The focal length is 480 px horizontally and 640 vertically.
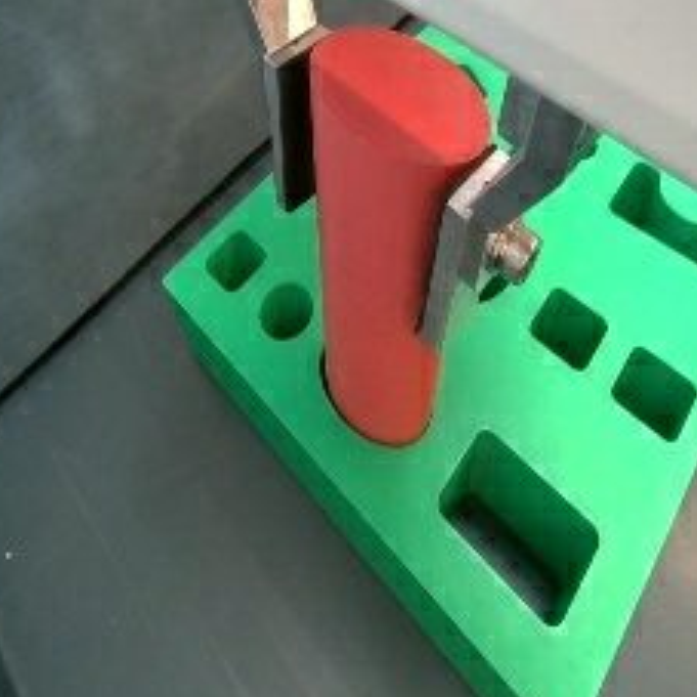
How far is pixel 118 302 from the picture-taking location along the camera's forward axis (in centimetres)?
31.4

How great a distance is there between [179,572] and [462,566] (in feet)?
0.46

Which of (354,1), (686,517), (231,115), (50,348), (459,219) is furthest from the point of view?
(354,1)

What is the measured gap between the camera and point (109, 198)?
0.31m

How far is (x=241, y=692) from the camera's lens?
0.21 meters

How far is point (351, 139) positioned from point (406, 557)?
4.70 inches

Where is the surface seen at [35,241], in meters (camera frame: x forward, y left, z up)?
(0.290, 0.193, 0.050)

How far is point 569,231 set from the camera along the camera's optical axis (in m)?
0.24

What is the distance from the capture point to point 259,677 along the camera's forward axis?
213 mm

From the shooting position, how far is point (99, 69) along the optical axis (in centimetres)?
30.2

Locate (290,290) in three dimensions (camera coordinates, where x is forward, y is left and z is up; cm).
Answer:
(24.6, 3.0, 2.2)

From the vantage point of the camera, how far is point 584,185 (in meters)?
0.26

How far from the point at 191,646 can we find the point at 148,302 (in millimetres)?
166

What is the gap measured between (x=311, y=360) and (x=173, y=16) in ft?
0.74

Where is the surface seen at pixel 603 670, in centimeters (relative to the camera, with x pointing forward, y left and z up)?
(16.2, -8.5, -8.1)

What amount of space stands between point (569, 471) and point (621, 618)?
0.138 ft

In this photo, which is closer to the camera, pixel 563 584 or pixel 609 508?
pixel 609 508

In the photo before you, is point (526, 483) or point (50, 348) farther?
point (50, 348)

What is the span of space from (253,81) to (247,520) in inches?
9.61

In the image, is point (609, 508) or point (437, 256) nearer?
point (437, 256)

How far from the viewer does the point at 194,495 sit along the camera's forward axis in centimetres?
25.3

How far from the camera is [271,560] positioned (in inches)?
9.25

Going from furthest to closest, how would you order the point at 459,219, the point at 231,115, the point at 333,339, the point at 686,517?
1. the point at 231,115
2. the point at 686,517
3. the point at 333,339
4. the point at 459,219
